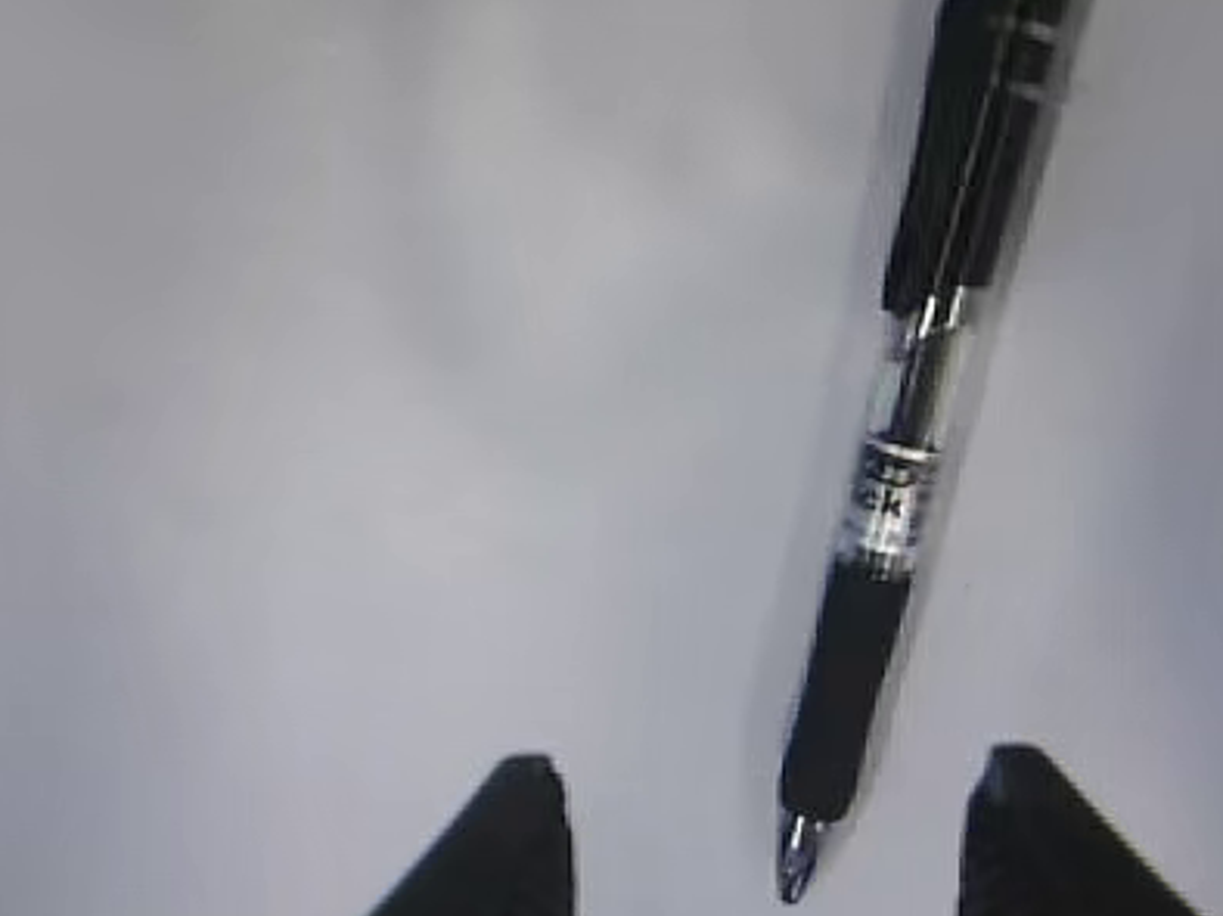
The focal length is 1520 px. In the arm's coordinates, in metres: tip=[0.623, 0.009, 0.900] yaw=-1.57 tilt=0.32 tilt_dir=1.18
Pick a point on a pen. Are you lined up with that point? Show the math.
Pen: pixel (997, 35)
Where the gripper would land: (949, 452)
Gap right in the picture ≈ 0.004 m
Gap up in the picture ≈ 0.055 m
Picture right, in the arm's axes = (cos(yaw), sin(yaw)) = (cos(-1.57), sin(-1.57)) = (0.001, -1.000)
Picture up, in the arm's axes = (-sin(yaw), cos(yaw)) = (1.000, 0.001)
Move = gap right × picture right + gap up × picture up = 0.004 × (0.001, -1.000) + 0.055 × (1.000, 0.001) = (0.055, -0.004) m
Target = tip + move = (0.623, 0.009) + (0.055, -0.004) = (0.678, 0.005) m
Length of the move = √(0.055² + (-0.004)²) = 0.055 m
Lined up (within 0.02 m)? 0.055 ≥ 0.02, so no
